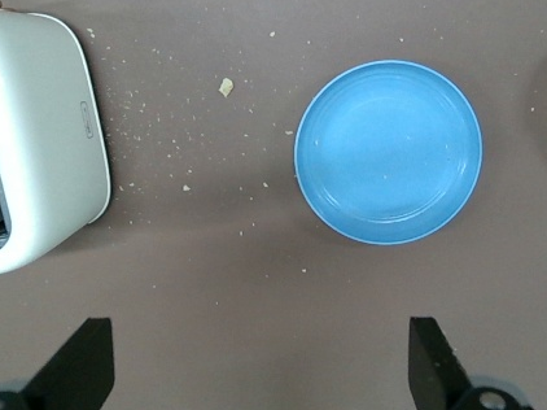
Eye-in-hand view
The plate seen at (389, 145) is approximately 19.9 cm in width.
